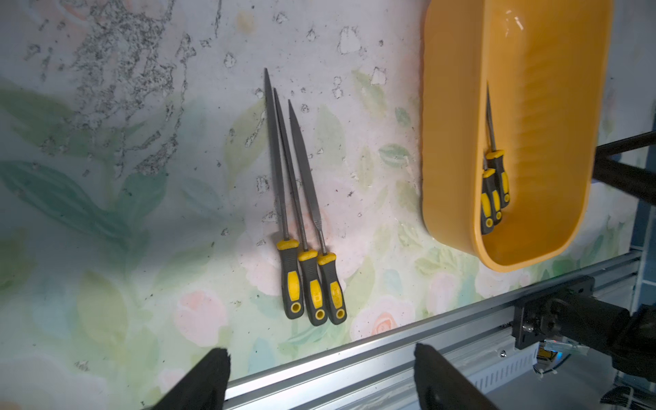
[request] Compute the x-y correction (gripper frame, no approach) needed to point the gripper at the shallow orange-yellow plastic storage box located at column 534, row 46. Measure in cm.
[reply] 21.6 right / 12.7 up
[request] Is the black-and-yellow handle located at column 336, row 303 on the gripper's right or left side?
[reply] right
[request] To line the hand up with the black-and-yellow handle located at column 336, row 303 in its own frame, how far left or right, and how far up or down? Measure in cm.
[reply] 1.2 right / 6.2 down
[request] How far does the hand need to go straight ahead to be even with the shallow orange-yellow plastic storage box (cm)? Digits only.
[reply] 21.9
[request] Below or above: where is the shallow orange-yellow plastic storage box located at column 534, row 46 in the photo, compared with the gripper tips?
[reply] above
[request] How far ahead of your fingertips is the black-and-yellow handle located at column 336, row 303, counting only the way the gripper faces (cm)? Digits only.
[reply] 7.9
